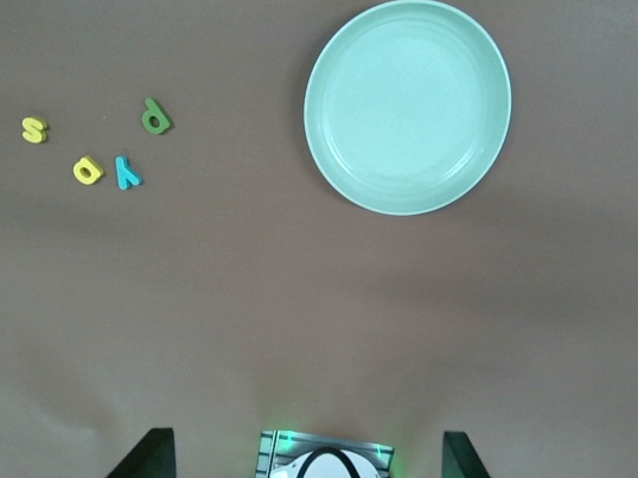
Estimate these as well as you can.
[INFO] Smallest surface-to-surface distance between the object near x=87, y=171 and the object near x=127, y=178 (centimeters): 1.3
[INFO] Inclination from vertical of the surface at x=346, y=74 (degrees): 76
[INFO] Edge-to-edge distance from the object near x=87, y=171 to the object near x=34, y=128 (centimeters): 3.5
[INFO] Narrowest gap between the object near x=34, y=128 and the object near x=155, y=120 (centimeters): 9.8
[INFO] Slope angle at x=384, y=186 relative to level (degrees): 15
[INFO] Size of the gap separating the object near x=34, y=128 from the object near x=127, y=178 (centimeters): 6.9
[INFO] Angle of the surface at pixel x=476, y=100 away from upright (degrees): 78
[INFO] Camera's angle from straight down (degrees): 23
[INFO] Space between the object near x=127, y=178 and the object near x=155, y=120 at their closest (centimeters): 4.1
